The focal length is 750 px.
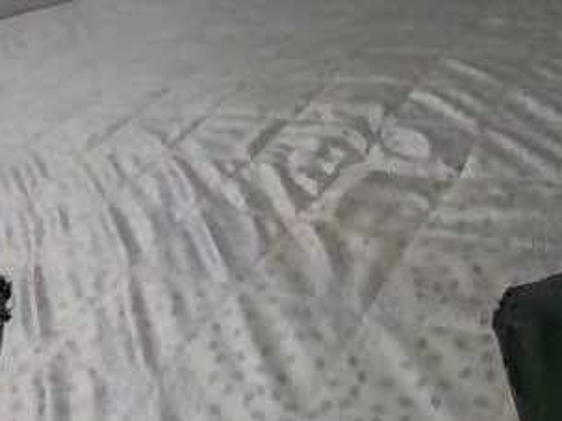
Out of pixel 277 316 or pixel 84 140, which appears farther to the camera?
pixel 84 140

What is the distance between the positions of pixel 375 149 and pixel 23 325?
34.6cm

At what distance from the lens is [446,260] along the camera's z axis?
0.526 m

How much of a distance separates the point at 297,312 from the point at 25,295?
0.213 metres

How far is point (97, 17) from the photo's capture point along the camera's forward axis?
1.255 metres

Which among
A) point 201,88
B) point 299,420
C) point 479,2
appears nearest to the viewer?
point 299,420

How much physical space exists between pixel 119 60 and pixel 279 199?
496 millimetres

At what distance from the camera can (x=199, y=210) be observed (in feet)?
2.079

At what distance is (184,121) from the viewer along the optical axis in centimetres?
80.9

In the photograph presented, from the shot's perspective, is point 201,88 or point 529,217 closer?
point 529,217

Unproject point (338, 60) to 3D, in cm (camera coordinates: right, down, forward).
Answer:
(6.5, -17.4, 90.5)

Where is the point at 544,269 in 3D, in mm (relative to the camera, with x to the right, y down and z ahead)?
(168, 39, 505)

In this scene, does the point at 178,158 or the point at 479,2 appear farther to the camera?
the point at 479,2

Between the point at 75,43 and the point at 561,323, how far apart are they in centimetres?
113.5

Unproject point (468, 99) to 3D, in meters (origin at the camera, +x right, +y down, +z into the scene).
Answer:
(0.177, -0.106, 0.756)

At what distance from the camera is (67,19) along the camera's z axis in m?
1.272

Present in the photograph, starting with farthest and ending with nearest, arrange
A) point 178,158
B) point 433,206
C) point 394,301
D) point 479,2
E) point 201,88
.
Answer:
1. point 479,2
2. point 201,88
3. point 178,158
4. point 433,206
5. point 394,301

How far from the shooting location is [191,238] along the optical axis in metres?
0.595

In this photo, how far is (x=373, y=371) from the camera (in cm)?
43.8

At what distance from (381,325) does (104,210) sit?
29.3 centimetres

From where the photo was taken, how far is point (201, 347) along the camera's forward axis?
476 mm

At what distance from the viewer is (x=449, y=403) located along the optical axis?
1.346 ft

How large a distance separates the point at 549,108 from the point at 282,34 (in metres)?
0.414
